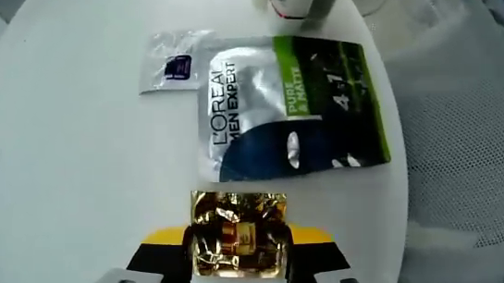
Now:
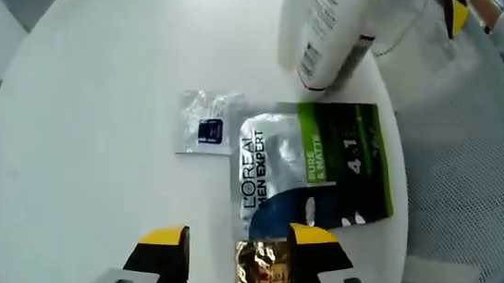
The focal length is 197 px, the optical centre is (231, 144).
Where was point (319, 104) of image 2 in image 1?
[297, 37]
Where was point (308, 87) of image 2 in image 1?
[283, 15]
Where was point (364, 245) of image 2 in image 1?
[361, 195]
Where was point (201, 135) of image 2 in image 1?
[167, 72]
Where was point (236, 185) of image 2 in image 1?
[204, 120]
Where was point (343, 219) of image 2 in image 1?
[334, 161]
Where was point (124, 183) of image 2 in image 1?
[89, 132]
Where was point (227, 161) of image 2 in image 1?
[195, 96]
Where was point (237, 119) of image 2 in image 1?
[207, 54]
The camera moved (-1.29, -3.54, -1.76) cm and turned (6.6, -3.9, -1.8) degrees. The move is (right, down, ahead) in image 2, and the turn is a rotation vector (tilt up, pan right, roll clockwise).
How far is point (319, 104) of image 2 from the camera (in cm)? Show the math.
Same point in image 1: (297, 37)
Lens distortion: too large to triangulate
Depth ≈ 17.1 cm
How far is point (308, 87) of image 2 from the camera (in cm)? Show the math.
Same point in image 1: (283, 15)
Lens distortion: too large to triangulate
Depth ≈ 14.8 cm
